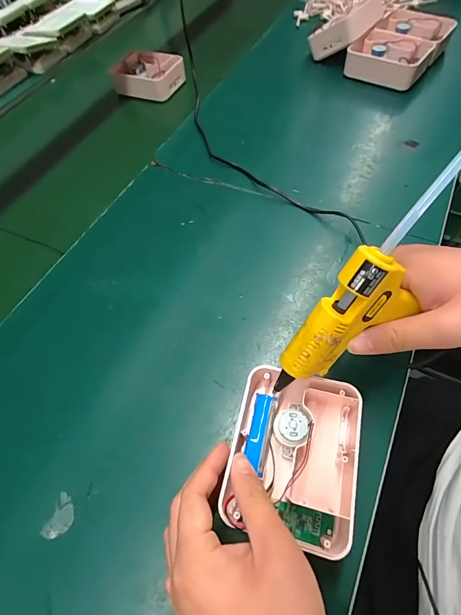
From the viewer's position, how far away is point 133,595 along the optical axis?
251 millimetres

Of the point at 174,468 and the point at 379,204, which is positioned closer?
the point at 174,468

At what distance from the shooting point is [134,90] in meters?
0.641

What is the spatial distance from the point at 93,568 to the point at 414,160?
2.021 feet

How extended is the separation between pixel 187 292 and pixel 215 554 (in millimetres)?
259

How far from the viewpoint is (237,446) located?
0.270 m

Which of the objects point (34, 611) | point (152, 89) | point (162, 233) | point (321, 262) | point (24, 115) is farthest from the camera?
point (24, 115)

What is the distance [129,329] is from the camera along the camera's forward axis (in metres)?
0.380

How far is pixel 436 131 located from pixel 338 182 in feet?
0.714

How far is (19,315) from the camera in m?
0.393

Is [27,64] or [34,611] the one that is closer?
[34,611]

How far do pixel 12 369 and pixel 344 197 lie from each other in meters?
0.468

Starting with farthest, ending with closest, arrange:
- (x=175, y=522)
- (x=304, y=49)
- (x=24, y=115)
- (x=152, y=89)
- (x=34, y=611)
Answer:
1. (x=24, y=115)
2. (x=304, y=49)
3. (x=152, y=89)
4. (x=34, y=611)
5. (x=175, y=522)

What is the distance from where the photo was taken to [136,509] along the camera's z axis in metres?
0.283

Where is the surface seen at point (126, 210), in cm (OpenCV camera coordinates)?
(-15.4, -14.3, 48.4)

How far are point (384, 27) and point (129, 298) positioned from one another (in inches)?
27.16

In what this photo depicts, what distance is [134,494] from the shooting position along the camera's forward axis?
290 mm

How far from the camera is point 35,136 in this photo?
0.837 metres

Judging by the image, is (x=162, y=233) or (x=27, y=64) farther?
(x=27, y=64)

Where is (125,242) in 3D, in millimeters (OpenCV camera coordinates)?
(-143, -89, 445)

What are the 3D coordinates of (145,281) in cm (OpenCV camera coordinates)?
(-10.5, -3.2, 40.4)

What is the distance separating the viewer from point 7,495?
0.968 ft

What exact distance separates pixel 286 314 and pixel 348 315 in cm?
13.9
